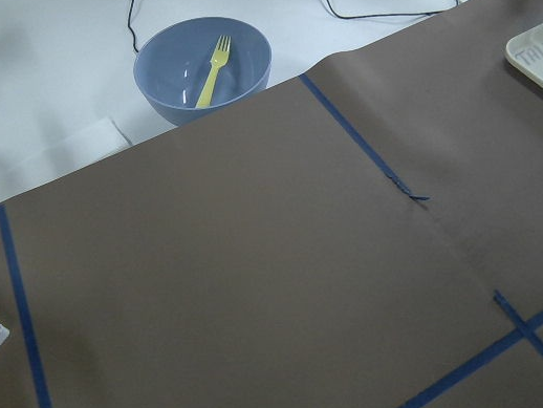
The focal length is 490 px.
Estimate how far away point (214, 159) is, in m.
0.573
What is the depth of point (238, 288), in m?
0.479
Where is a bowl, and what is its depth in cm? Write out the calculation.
Location: (173, 61)
Opposite edges: (141, 91), (263, 36)
Span in pixels = √((263 - 141)² + (91 - 36)²) = 134 px
Physical span ≈ 19.3 cm
Depth = focal length × physical span / span in pixels = 490 × 19.3 / 134 = 70.6 cm
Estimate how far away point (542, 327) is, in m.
0.442
